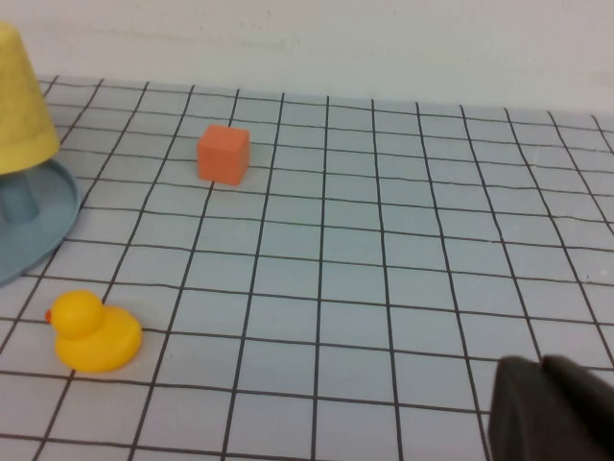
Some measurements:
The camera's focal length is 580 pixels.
From the camera's point of view, is point <295, 435> or point <505, 74> farther away? Tell me briefly.
Between point <505, 74> and point <295, 435>, the greater distance from the camera belongs to point <505, 74>.

How far does point <380, 41> lie from the point of view of this shot in millimetres? Tell me briefly.
Looking through the camera, point <380, 41> is about 614 millimeters away.

When you look at this photo, can you tell me which of the two, point <197, 399> or point <434, 151>, is positioned farther away from the camera that took it? Tell me briefly.
Comparing how far point <197, 399> and point <434, 151> are from the camera, the farther is point <434, 151>.

Estimate the real-world distance between point <434, 151> and point <295, 435>. I need it in millimetres. Tell me briefly.
The segment joining point <434, 151> and point <295, 435> has a length of 351 millimeters.

Point <582, 133> or point <168, 322>: which one is farther away from the camera? Tell me briefly.
In this photo, of point <582, 133> and point <168, 322>, the more distant one is point <582, 133>.

